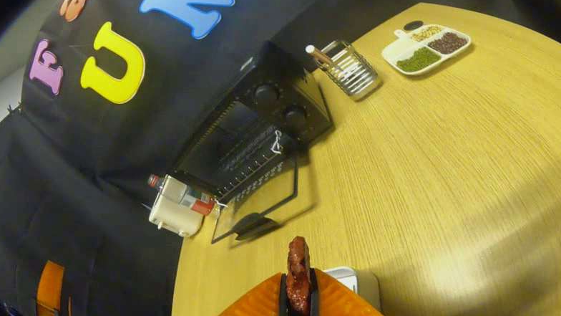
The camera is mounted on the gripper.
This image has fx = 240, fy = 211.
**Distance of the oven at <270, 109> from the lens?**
It's roughly 36.7 centimeters from the lens.

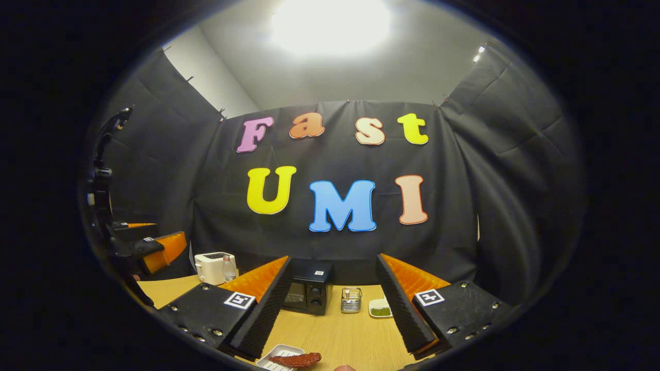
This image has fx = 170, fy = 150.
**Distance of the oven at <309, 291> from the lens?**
It's roughly 43.1 centimeters from the lens.

